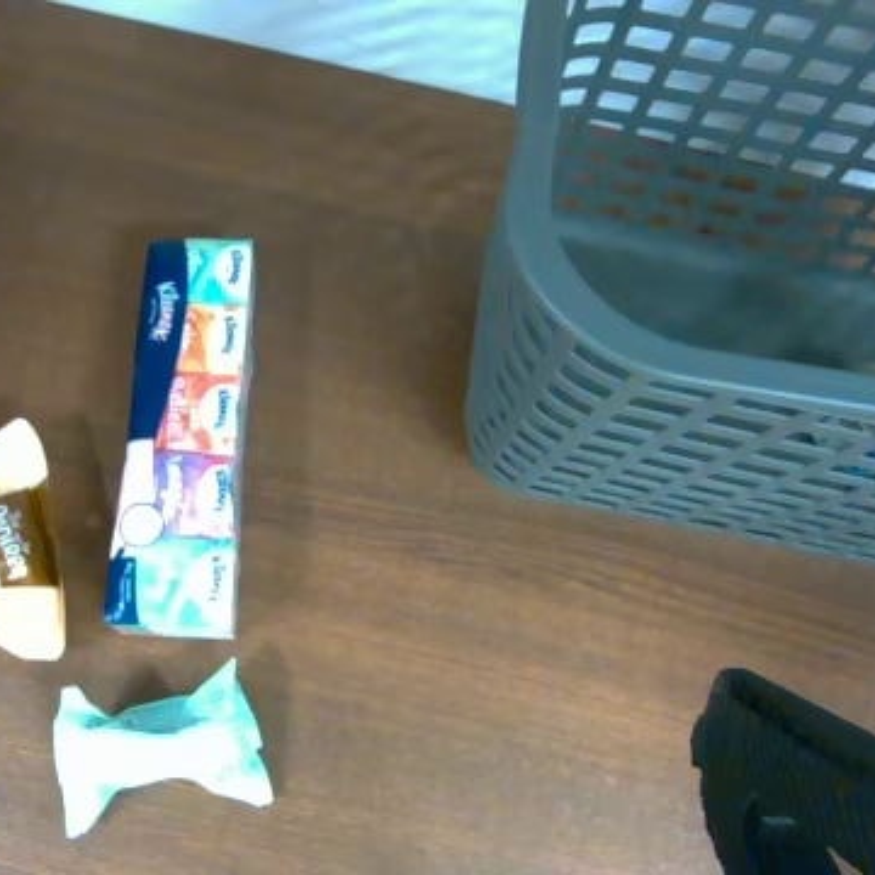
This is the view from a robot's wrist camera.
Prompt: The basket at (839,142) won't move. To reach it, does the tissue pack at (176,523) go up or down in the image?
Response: Up

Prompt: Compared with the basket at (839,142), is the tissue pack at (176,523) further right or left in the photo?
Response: Left

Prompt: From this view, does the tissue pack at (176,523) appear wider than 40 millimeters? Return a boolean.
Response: True

